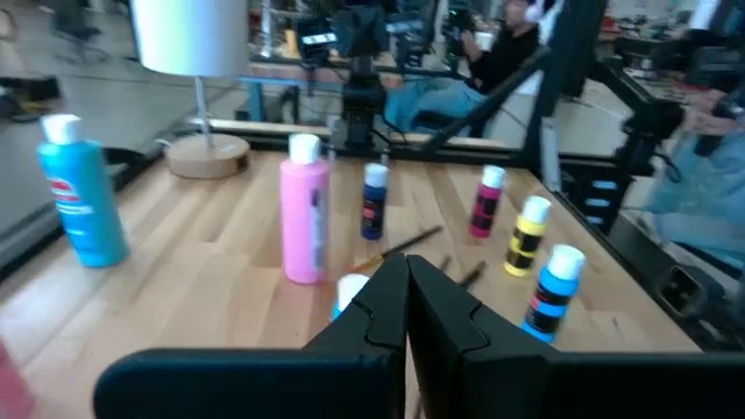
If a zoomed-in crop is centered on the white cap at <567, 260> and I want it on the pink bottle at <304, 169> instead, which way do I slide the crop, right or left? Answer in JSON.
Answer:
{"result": "left"}
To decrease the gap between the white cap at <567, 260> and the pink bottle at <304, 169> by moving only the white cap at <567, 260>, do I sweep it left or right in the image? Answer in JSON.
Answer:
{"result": "left"}
